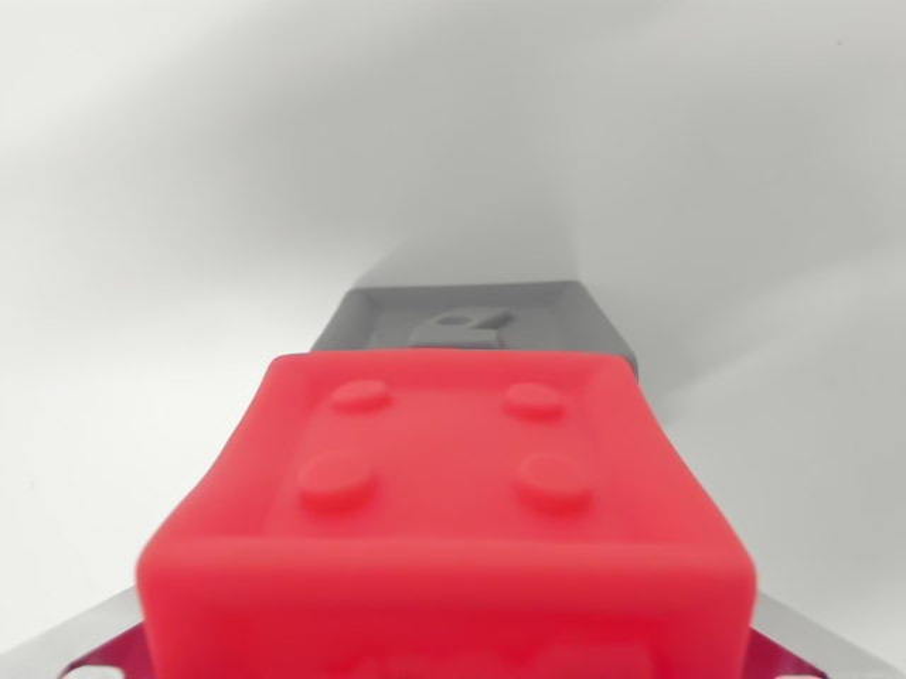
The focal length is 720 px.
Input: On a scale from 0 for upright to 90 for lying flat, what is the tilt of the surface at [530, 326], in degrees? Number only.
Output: 0
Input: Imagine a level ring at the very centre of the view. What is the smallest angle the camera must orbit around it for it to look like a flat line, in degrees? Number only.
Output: 73
